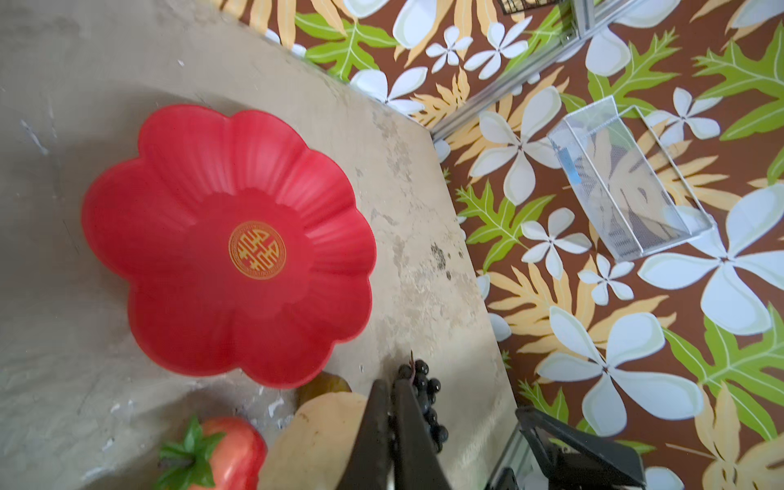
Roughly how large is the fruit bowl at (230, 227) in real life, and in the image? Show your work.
Actual size ≈ 23.8 cm
Opposite edges: (129, 297), (351, 187)
Apparent size = √((351 - 129)² + (297 - 187)²) = 248 px
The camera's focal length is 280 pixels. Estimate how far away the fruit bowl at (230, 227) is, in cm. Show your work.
Depth = focal length · actual size / apparent size = 280 · 23.8 / 248 = 26.9 cm
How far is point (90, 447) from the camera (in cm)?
17.4
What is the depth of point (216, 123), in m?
0.26
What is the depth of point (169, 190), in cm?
23.0
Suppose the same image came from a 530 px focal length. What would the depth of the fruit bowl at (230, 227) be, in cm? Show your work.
Depth = focal length · actual size / apparent size = 530 · 23.8 / 248 = 50.9 cm
